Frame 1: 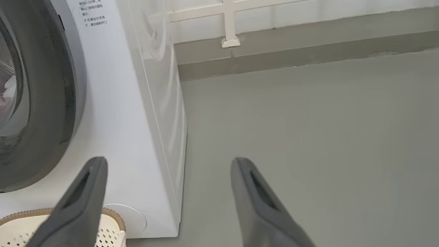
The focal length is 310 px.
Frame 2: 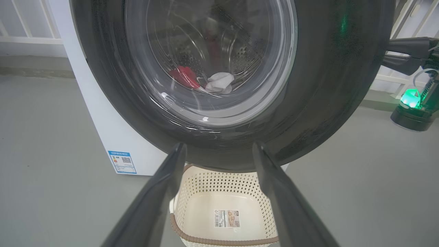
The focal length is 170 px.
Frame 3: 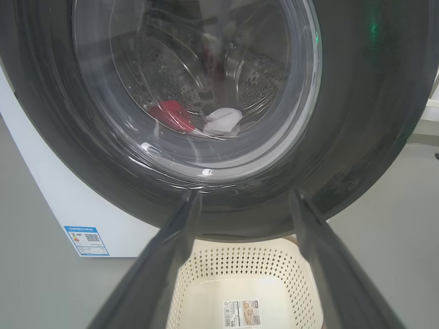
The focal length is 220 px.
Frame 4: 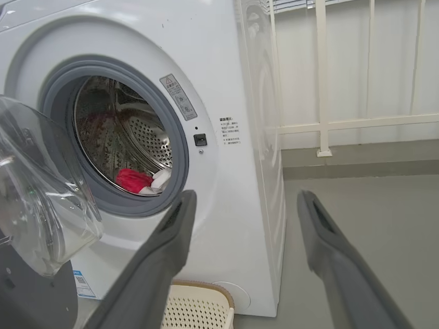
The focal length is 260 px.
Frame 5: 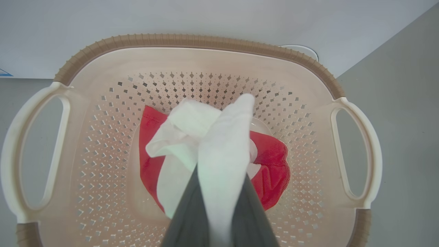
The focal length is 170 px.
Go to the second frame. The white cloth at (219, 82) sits 486 millimeters from the camera.
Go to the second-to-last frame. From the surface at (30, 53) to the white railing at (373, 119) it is 1341 millimeters.
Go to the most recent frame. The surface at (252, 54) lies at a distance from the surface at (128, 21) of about 155 millimeters.
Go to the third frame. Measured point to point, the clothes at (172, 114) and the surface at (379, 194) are 887 millimeters apart.
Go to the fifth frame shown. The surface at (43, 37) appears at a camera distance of 207 millimeters.
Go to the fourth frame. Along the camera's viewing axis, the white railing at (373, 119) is 1230 millimeters out.
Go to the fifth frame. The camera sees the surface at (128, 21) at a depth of 193 millimeters.
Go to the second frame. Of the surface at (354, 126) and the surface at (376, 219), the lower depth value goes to the surface at (376, 219).
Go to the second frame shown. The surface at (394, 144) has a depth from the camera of 986 millimeters.
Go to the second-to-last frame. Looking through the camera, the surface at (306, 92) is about 1333 millimeters away.
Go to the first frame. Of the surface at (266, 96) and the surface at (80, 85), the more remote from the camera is the surface at (266, 96).
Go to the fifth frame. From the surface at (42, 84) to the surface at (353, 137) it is 651 millimeters.
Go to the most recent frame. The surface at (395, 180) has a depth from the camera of 377 millimeters.
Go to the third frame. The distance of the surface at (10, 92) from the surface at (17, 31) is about 111 millimeters.
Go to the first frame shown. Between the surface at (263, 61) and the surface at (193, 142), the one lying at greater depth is the surface at (263, 61).
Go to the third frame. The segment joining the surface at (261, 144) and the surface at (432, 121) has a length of 1802 millimeters.
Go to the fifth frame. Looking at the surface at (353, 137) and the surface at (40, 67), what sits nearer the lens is the surface at (40, 67).
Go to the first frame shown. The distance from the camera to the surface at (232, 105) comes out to 1132 millimeters.
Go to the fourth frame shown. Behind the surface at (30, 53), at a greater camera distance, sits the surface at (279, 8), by 749 millimeters.
